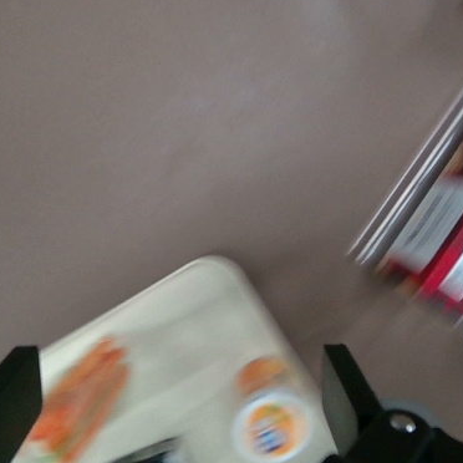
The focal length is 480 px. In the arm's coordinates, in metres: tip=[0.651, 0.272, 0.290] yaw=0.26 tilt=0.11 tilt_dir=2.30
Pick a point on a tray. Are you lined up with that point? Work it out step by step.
Tray: at (186, 315)
Spot straight below the gripper: (224, 233)
Offset right in the picture ≈ -0.038 m
Offset up in the picture ≈ -0.077 m
Picture right, in the arm's axes = (cos(yaw), sin(yaw)) = (cos(0.26), sin(0.26)) = (0.966, 0.257)
Picture up, in the arm's axes = (-sin(yaw), cos(yaw)) = (-0.257, 0.966)
Move = offset right * picture right + offset up * picture up = -0.038 * (0.966, 0.257) + (-0.077) * (-0.257, 0.966) = (-0.017, -0.084) m
Goal = tip + move = (0.651, 0.272) + (-0.017, -0.084) = (0.634, 0.188) m
Length of the move = sqrt((-0.017)^2 + (-0.084)^2) = 0.086 m
Lined up (within 0.02 m)? 0.086 >= 0.02, so no
